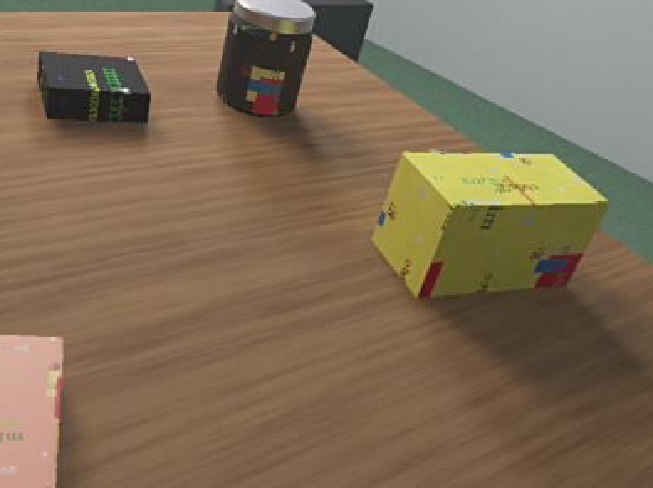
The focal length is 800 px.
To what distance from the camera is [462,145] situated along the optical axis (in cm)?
80.2

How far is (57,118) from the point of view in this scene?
635 mm

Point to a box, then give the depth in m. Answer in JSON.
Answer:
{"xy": [93, 88], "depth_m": 0.636}

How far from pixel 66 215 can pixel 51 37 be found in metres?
0.31

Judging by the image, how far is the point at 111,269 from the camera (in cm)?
49.7

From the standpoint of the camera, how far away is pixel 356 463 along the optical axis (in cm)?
41.7

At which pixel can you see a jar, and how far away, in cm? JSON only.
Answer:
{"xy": [266, 52], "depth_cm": 69.6}

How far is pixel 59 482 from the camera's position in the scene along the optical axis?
360 millimetres

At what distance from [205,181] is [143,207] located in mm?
66

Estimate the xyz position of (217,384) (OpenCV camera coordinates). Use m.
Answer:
(-0.060, 0.078, 0.438)

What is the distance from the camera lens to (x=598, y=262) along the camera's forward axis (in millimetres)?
670

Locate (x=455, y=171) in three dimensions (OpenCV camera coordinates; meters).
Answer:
(0.090, -0.050, 0.560)

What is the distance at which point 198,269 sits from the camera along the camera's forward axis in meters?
0.52

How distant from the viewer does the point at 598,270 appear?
2.159ft
